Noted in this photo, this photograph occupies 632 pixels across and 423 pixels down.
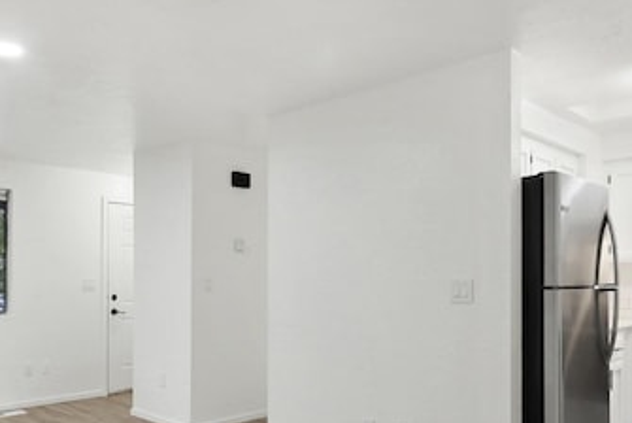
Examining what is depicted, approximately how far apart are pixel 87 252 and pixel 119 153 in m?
1.33

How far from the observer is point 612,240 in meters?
3.70

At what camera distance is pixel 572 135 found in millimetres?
4693

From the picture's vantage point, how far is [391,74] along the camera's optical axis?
3.54 metres

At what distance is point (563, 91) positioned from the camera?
394 centimetres

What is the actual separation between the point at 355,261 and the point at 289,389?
3.39ft

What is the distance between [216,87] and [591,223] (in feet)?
7.37

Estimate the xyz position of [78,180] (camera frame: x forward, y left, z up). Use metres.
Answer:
(6.14, 2.50, 0.33)

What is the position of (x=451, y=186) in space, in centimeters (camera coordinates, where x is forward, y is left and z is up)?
(337, -71, 12)

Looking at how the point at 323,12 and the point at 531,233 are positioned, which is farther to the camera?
the point at 531,233

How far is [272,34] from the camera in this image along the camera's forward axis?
292 centimetres

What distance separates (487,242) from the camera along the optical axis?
3.21m

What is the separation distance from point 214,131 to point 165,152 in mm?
690

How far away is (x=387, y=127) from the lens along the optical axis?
3.67m

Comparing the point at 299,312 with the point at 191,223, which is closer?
the point at 299,312

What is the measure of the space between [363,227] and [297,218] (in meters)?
0.56

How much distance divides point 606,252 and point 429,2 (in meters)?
1.88

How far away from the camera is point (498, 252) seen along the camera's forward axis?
317 centimetres

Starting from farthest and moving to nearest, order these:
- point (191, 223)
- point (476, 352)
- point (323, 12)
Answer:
point (191, 223)
point (476, 352)
point (323, 12)

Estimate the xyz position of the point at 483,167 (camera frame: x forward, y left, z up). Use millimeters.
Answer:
(3263, -841, 214)

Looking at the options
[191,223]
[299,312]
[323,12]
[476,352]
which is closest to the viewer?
[323,12]

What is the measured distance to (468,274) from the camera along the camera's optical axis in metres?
3.26

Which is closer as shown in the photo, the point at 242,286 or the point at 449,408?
the point at 449,408
